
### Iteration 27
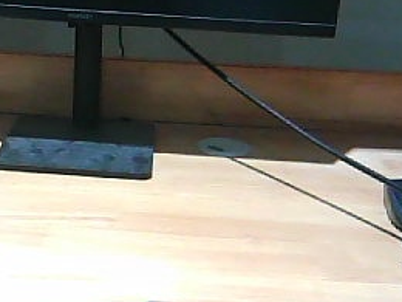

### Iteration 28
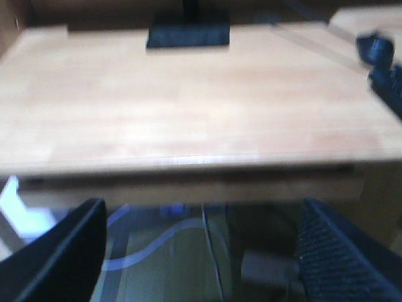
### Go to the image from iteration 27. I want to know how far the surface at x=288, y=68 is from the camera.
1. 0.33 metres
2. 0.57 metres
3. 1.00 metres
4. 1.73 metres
3

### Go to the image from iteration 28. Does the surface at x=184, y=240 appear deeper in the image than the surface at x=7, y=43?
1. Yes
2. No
1

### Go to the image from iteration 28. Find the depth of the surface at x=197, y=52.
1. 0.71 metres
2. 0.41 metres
1

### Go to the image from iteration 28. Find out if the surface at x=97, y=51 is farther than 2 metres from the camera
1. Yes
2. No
2

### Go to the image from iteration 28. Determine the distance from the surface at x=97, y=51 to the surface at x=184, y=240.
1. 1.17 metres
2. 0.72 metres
2

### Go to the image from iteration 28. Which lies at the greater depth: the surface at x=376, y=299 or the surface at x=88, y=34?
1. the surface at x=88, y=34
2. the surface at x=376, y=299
1

